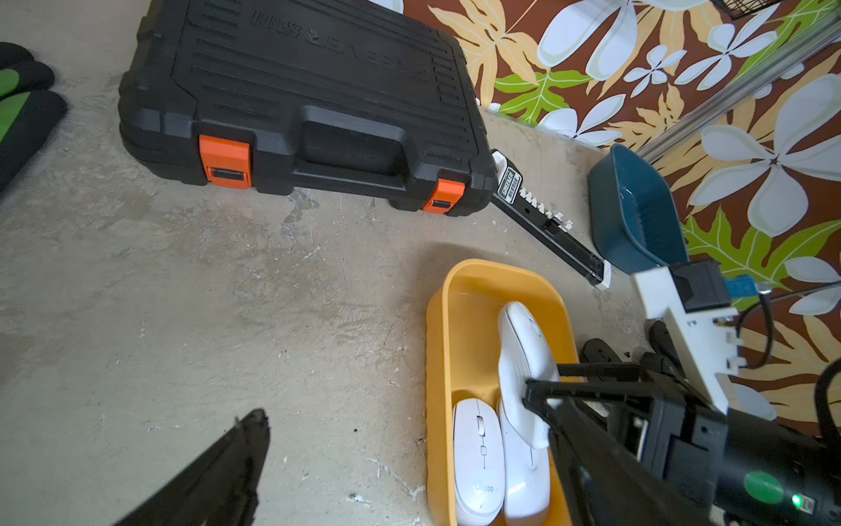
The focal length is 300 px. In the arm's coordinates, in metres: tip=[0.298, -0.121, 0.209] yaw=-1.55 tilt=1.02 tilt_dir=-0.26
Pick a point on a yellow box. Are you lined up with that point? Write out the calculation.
Yellow box: at (439, 373)
Going straight down, the gripper lands at: (323, 426)
Offset right in the image ≈ 0.088 m
Offset up in the image ≈ 0.039 m
Image right, in the arm's axes = (cos(yaw), sin(yaw)) = (cos(-1.55), sin(-1.55)) = (0.021, -1.000)
Image up, in the arm's axes = (-sin(yaw), cos(yaw)) = (1.000, 0.021)
Move = offset right × image right + offset up × image up = 0.088 × (0.021, -1.000) + 0.039 × (1.000, 0.021) = (0.041, -0.087) m
Goal = tip + move = (0.298, -0.121) + (0.041, -0.087) = (0.339, -0.208) m
Distance to move = √(0.041² + (-0.087)²) = 0.096 m
Lined up (within 0.02 m)? 0.096 ≥ 0.02, so no
